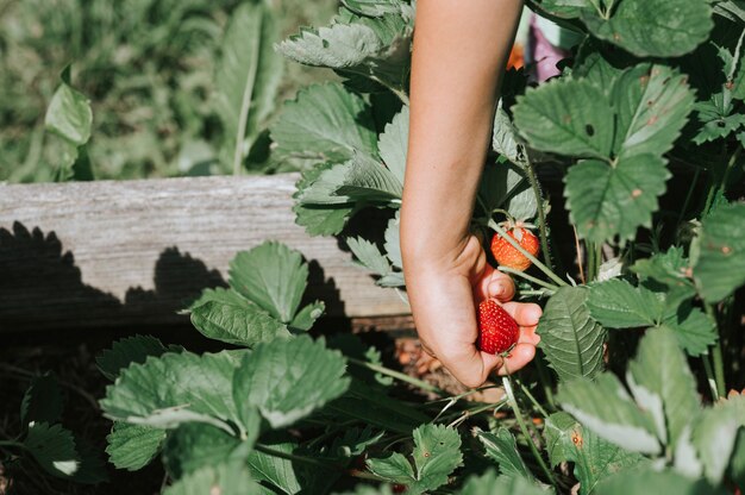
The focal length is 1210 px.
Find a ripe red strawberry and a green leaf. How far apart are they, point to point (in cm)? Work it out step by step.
Ripe red strawberry: at (495, 329), depth: about 77.8 cm
Green leaf: at (175, 390), depth: about 67.8 cm
Difference across the image: about 19.2 cm
Depth difference = 77.8 - 67.8 = 10.0 cm
Straight-line distance = sqrt(difference across the image^2 + depth difference^2) = sqrt(19.2^2 + 10.0^2) = 21.6 cm
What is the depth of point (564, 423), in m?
0.790
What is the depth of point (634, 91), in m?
0.677
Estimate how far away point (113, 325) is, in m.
1.000
